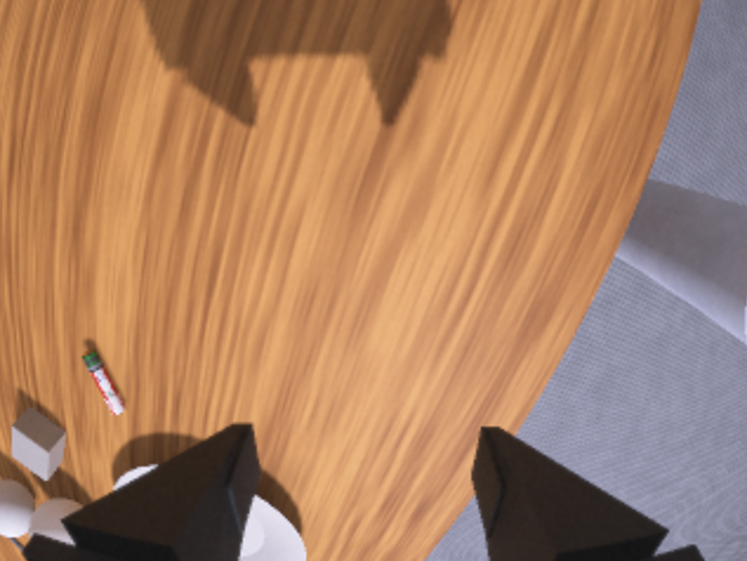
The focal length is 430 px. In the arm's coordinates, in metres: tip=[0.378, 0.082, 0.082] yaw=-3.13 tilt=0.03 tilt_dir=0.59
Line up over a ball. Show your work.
Ball: pixel (8, 507)
Spot straight below the gripper: (374, 286)
Gap right in the picture ≈ -0.316 m
Gap up in the picture ≈ -0.192 m
Picture right, in the arm's axes = (cos(yaw), sin(yaw)) = (cos(-3.13), sin(-3.13)) = (-1.000, -0.012)
Picture up, in the arm's axes = (-sin(yaw), cos(yaw)) = (0.012, -1.000)
Move = gap right · picture right + gap up · picture up = -0.316 · (-1.000, -0.012) + (-0.192) · (0.012, -1.000) = (0.314, 0.196) m
Target = tip + move = (0.378, 0.082) + (0.314, 0.196) = (0.692, 0.278) m
Length of the move = √(0.314² + 0.196²) = 0.370 m
Already lined up (within 0.02 m)? 0.370 ≥ 0.02, so no
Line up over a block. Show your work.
Block: pixel (38, 444)
Spot straight below the gripper: (374, 286)
Gap right in the picture ≈ -0.237 m
Gap up in the picture ≈ -0.112 m
Picture right, in the arm's axes = (cos(yaw), sin(yaw)) = (cos(-3.13), sin(-3.13)) = (-1.000, -0.012)
Picture up, in the arm's axes = (-sin(yaw), cos(yaw)) = (0.012, -1.000)
Move = gap right · picture right + gap up · picture up = -0.237 · (-1.000, -0.012) + (-0.112) · (0.012, -1.000) = (0.236, 0.115) m
Target = tip + move = (0.378, 0.082) + (0.236, 0.115) = (0.614, 0.197) m
Length of the move = √(0.236² + 0.115²) = 0.263 m
Already lined up (within 0.02 m)? 0.263 ≥ 0.02, so no
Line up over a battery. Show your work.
Battery: pixel (104, 380)
Spot straight below the gripper: (374, 286)
Gap right in the picture ≈ -0.165 m
Gap up in the picture ≈ -0.060 m
Picture right, in the arm's axes = (cos(yaw), sin(yaw)) = (cos(-3.13), sin(-3.13)) = (-1.000, -0.012)
Picture up, in the arm's axes = (-sin(yaw), cos(yaw)) = (0.012, -1.000)
Move = gap right · picture right + gap up · picture up = -0.165 · (-1.000, -0.012) + (-0.060) · (0.012, -1.000) = (0.164, 0.062) m
Target = tip + move = (0.378, 0.082) + (0.164, 0.062) = (0.542, 0.144) m
Length of the move = √(0.164² + 0.062²) = 0.175 m
Already lined up (within 0.02 m)? 0.175 ≥ 0.02, so no
